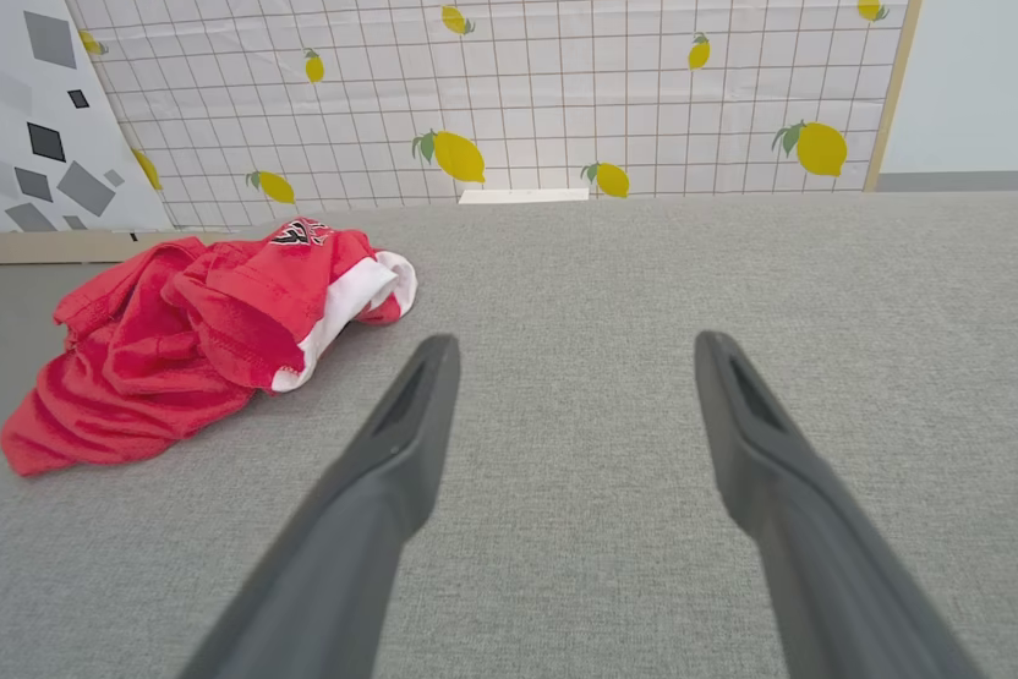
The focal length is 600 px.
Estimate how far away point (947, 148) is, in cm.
106.8
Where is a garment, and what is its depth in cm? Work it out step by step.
Pixel: (204, 323)
Opposite edges: (7, 421), (371, 247)
Size in pixels = √((371 − 7)² + (421 − 247)²) = 403 px
Actual size ≈ 21.1 cm
Distance = focal length × actual size / size in pixels = 600 × 21.1 / 403 = 31.4 cm
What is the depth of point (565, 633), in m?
0.22
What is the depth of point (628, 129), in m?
0.95
